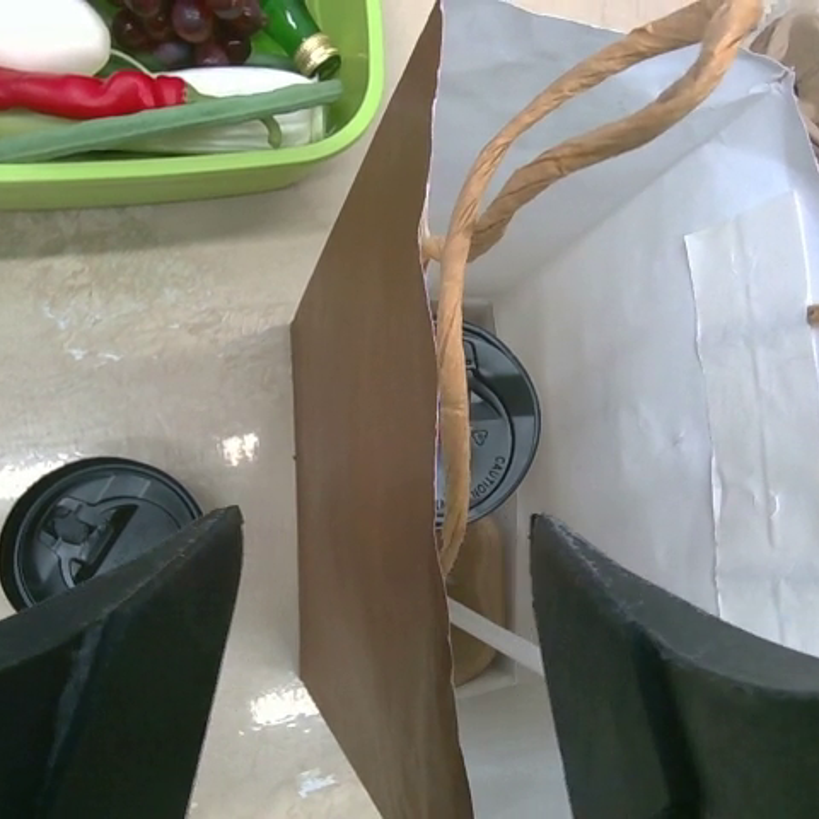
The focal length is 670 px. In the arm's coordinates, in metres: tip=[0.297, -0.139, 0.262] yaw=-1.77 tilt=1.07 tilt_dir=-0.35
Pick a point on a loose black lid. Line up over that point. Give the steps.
Loose black lid: pixel (94, 526)
Going straight down, the gripper lands at: (281, 541)
Offset right in the picture: about -0.095 m
Offset up in the picture: about 0.007 m
Picture right, in the arm's axes = (cos(yaw), sin(yaw)) = (cos(-1.77), sin(-1.77)) = (-0.198, -0.980)
Picture up, in the arm's axes = (-sin(yaw), cos(yaw)) = (0.980, -0.198)
Move = offset right * picture right + offset up * picture up = -0.095 * (-0.198, -0.980) + 0.007 * (0.980, -0.198) = (0.026, 0.092) m
New position = tip + move = (0.297, -0.139) + (0.026, 0.092) = (0.323, -0.047) m
Distance to move = sqrt(0.026^2 + 0.092^2) = 0.096 m
Lined up before the move (within 0.02 m)? 0.096 >= 0.02, so no
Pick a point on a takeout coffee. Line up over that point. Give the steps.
Takeout coffee: pixel (492, 424)
Going straight down, the gripper lands at: (281, 541)
Offset right in the picture: about 0.070 m
Offset up in the picture: about 0.047 m
Picture right, in the arm's axes = (cos(yaw), sin(yaw)) = (cos(-1.77), sin(-1.77)) = (-0.198, -0.980)
Picture up, in the arm's axes = (-sin(yaw), cos(yaw)) = (0.980, -0.198)
Move = offset right * picture right + offset up * picture up = 0.070 * (-0.198, -0.980) + 0.047 * (0.980, -0.198) = (0.032, -0.078) m
New position = tip + move = (0.297, -0.139) + (0.032, -0.078) = (0.329, -0.217) m
Distance to move = sqrt(0.032^2 + (-0.078)^2) = 0.084 m
Lined up before the move (within 0.02 m)? 0.084 >= 0.02, so no
